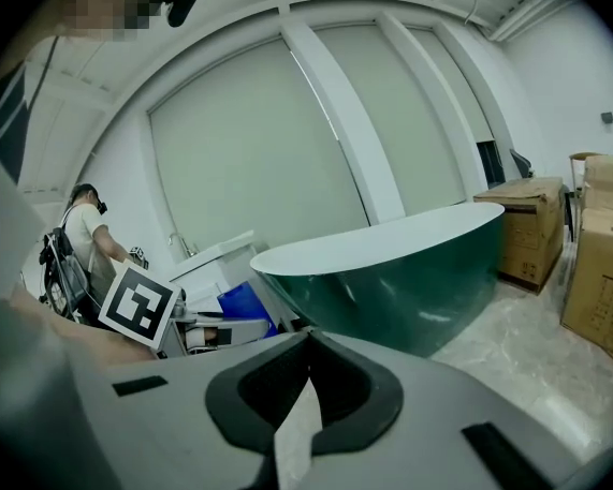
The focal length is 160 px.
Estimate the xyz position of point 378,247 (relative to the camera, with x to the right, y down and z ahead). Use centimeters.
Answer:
(41.9, 1.1, 89.5)

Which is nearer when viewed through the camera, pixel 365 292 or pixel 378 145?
pixel 365 292

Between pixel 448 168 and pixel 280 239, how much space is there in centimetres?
152.5

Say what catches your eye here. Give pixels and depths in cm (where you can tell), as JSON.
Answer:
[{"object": "bathtub", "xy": [396, 278], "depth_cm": 35.6}, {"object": "person", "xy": [86, 235]}]

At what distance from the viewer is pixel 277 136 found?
3.521ft

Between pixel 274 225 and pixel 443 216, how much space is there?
1.153m

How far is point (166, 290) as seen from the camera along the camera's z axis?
12.1 cm

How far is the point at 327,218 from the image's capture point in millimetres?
1169

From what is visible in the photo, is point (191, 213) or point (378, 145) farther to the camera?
point (191, 213)

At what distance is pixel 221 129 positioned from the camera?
1069 millimetres

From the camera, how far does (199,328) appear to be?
0.465 feet

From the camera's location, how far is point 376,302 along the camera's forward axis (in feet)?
1.213

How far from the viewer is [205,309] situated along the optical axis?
2.095 feet

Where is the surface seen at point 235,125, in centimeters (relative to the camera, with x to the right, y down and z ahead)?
(-55.7, -93.6, 106.2)

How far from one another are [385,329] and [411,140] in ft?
4.512

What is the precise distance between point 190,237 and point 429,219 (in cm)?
179.7

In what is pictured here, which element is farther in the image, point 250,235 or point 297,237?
point 297,237

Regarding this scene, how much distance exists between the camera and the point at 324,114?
103.3cm
